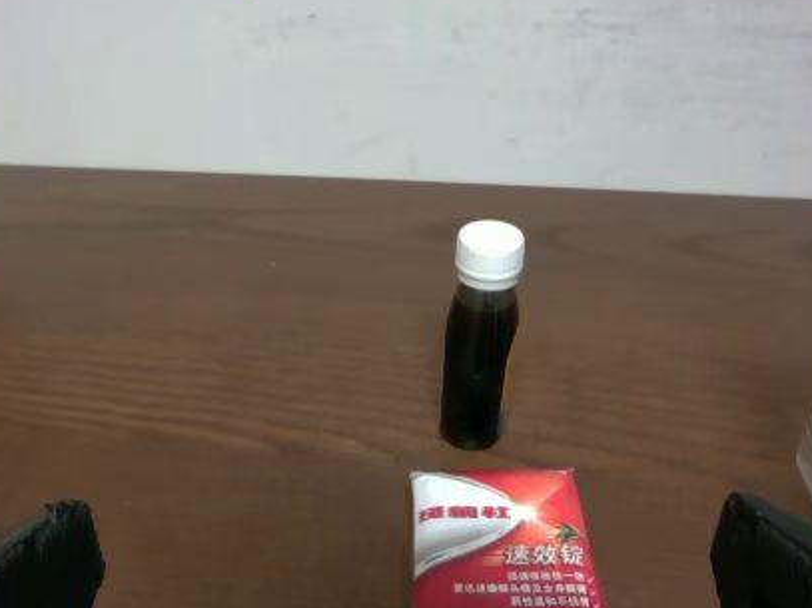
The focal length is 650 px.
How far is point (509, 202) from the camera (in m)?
0.576
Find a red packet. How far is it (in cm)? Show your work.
Location: (509, 595)
Edge pixels: (416, 564), (592, 562)
Apparent size = sqrt((592 - 416)**2 + (564 - 562)**2) = 176 px
True size ~ 6.4 cm
Depth = focal length * true size / apparent size = 650 * 6.4 / 176 = 23.6 cm
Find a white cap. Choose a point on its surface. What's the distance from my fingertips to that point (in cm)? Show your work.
Where the fingertips would meet: pixel (386, 529), depth ~ 9.5 cm
White cap: pixel (491, 240), depth ~ 28.1 cm
Forward = object depth - fingertip depth = 28.1 - 9.5 = 18.6 cm
Right of the fingertips ~ 4.4 cm
Down from the fingertips ~ -6.0 cm
Straight-line distance = sqrt(forward**2 + right**2 + down**2) = sqrt(18.6**2 + 4.4**2 + (-6.0)**2) = 20.0 cm
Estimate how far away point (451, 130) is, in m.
0.581
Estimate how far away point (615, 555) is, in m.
0.280
